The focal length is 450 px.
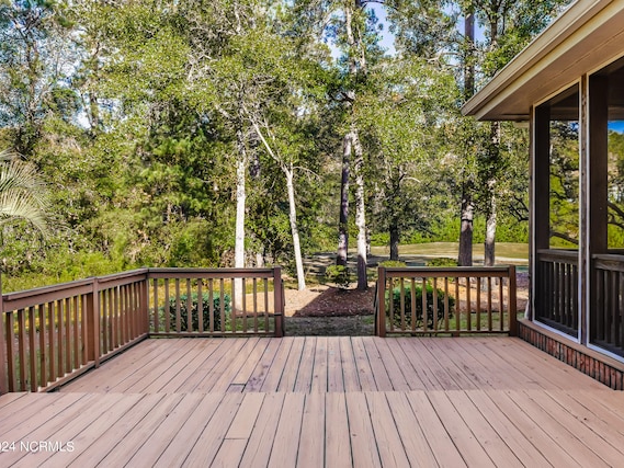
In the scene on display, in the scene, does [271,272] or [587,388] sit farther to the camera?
[271,272]

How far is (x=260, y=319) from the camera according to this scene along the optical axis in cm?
941

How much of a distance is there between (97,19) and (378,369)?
11351mm

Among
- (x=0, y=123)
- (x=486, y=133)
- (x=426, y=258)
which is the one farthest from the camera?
(x=426, y=258)

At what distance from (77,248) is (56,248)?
0.56m

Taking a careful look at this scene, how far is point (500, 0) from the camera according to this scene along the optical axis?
9264mm

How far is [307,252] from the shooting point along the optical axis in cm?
1330

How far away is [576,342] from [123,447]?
11.8 ft

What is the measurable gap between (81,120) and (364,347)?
1150cm

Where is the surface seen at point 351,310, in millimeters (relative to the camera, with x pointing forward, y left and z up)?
(9665, -853, -1647)

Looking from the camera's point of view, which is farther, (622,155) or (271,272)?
(622,155)

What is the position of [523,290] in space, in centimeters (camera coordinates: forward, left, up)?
(1093, -521, -140)

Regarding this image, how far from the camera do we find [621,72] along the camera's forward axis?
13.7 ft

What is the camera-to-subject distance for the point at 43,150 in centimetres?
1151

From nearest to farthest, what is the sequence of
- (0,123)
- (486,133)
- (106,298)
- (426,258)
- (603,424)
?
(603,424)
(106,298)
(486,133)
(0,123)
(426,258)

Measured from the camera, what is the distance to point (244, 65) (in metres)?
9.47

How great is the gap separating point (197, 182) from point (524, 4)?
8.42 metres

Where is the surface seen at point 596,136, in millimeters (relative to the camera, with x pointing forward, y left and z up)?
(3656, -2351, 808)

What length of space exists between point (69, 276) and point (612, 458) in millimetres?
10825

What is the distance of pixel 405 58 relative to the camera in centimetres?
1016

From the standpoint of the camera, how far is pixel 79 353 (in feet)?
12.3

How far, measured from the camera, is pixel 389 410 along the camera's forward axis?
8.06 ft

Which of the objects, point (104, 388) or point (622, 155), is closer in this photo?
point (104, 388)
